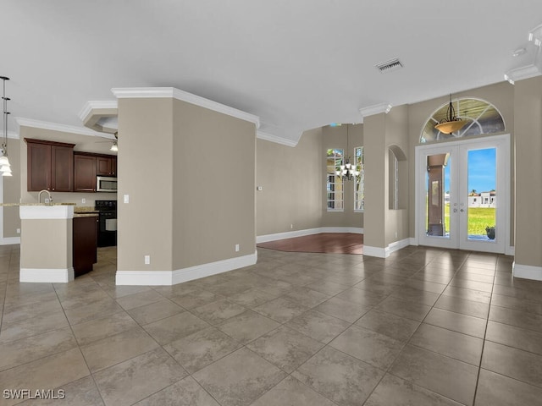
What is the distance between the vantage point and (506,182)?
556 centimetres

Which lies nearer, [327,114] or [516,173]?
[516,173]

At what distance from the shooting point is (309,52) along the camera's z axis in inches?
130

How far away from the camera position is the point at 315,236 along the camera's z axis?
8.85 meters

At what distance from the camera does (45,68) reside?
3689 mm

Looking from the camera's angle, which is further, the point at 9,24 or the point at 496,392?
the point at 9,24

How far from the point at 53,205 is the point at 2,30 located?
2.23m

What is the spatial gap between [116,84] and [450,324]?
5384 millimetres

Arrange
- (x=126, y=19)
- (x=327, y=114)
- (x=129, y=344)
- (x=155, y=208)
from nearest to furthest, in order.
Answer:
1. (x=129, y=344)
2. (x=126, y=19)
3. (x=155, y=208)
4. (x=327, y=114)

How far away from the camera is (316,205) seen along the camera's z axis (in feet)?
31.7

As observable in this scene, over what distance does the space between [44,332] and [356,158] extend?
9.52 metres

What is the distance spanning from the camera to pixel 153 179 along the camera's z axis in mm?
3879

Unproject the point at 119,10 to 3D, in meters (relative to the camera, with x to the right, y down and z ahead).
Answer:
(-1.45, -1.85, 2.54)

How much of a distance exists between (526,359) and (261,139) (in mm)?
6735

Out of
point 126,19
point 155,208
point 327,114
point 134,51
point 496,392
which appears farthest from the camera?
point 327,114

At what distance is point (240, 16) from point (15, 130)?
7.59 metres

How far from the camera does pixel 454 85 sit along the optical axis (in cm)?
427

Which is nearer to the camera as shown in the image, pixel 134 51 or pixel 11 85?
pixel 134 51

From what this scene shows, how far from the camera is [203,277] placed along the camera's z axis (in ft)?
13.9

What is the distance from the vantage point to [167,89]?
3805 millimetres

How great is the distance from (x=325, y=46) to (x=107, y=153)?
21.1 feet

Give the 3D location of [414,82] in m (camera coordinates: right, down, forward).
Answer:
(2.27, -1.91, 4.19)

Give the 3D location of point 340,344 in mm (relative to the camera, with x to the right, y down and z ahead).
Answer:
(582, 1181, 2205)
